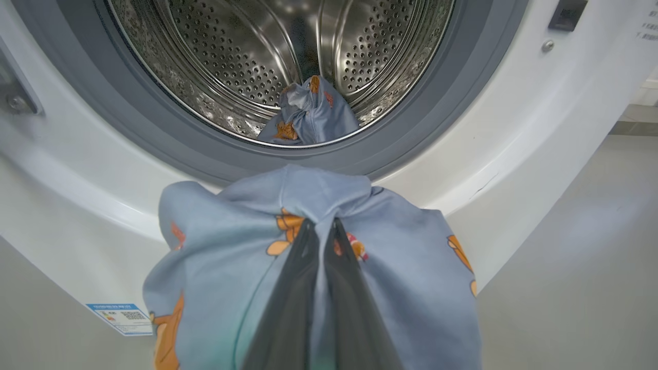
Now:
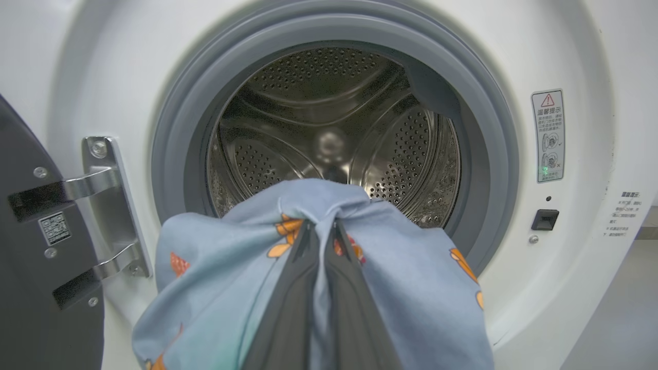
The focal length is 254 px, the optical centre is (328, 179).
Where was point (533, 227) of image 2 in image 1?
[551, 26]
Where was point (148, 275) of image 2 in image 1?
[35, 110]
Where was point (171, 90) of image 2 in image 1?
out of view
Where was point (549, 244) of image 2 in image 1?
[565, 53]
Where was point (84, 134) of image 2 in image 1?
out of view
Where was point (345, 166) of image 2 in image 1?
[313, 18]
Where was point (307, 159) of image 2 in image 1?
[265, 6]
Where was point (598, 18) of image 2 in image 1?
out of view
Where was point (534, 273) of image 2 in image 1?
[539, 96]
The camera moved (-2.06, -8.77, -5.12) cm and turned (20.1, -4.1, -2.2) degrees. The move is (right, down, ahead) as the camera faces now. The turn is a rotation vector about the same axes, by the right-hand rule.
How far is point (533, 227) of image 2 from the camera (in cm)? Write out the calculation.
Same point in image 1: (551, 26)
Lens distortion: too large to triangulate
Depth by eye ~ 24.0 cm
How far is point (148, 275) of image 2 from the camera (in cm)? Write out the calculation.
Same point in image 1: (35, 110)
Lens distortion: too large to triangulate
Depth by eye ~ 24.3 cm
